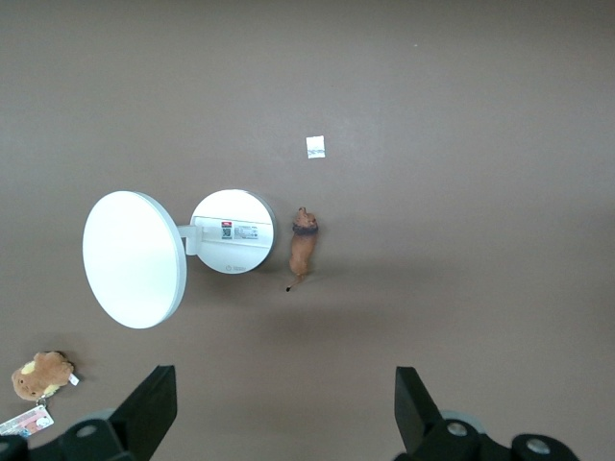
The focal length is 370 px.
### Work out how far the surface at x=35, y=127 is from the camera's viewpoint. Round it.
roughly 54cm

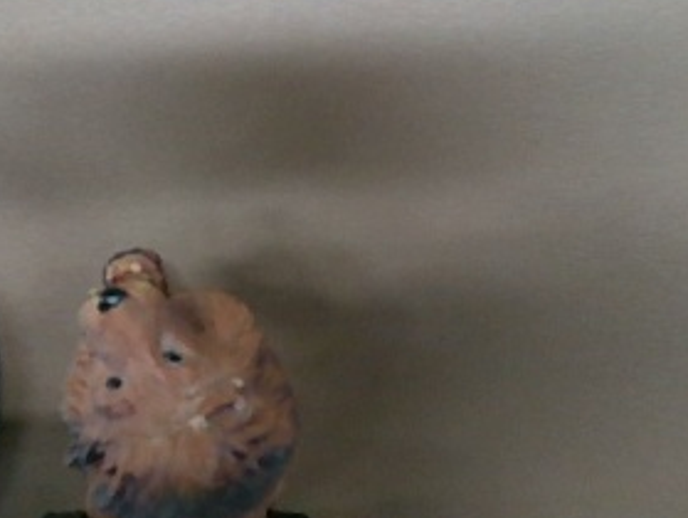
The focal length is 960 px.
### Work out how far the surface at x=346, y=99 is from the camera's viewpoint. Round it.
roughly 19cm

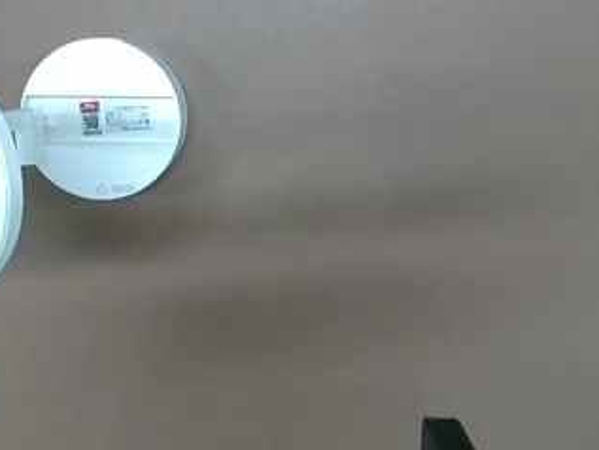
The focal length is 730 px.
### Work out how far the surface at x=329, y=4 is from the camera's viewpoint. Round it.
roughly 53cm

